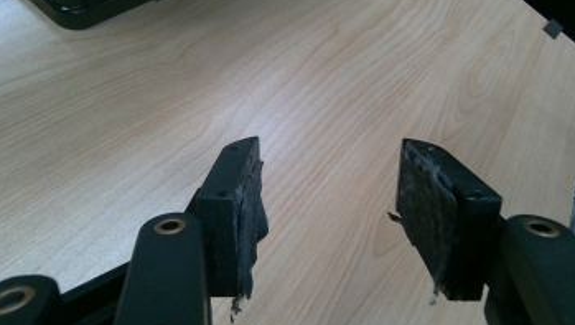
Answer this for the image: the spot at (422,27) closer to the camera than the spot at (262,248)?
no
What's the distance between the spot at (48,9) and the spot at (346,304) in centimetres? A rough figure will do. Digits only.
24
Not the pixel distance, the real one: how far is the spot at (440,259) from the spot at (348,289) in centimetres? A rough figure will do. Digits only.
13
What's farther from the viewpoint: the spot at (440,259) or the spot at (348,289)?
spot at (348,289)
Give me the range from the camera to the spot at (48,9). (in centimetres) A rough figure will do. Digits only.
21
